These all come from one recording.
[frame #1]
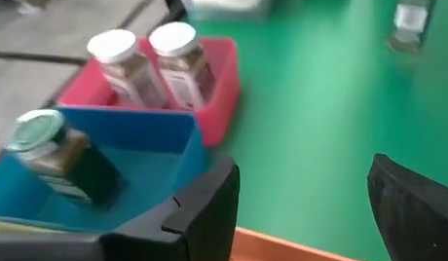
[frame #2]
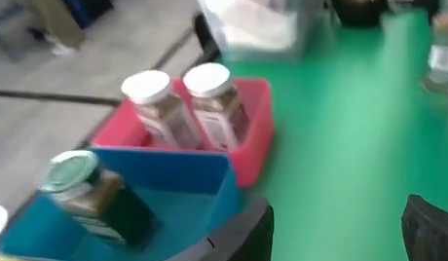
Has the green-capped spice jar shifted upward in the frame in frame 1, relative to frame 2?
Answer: Yes.
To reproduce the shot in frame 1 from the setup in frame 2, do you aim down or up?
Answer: Down.
